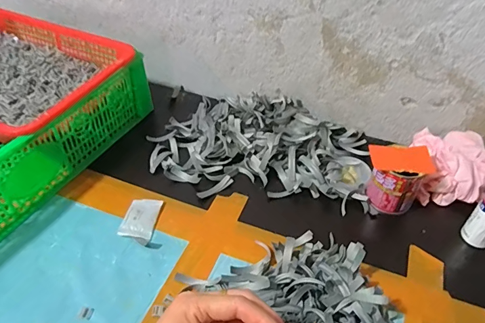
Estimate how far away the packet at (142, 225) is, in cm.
48.2
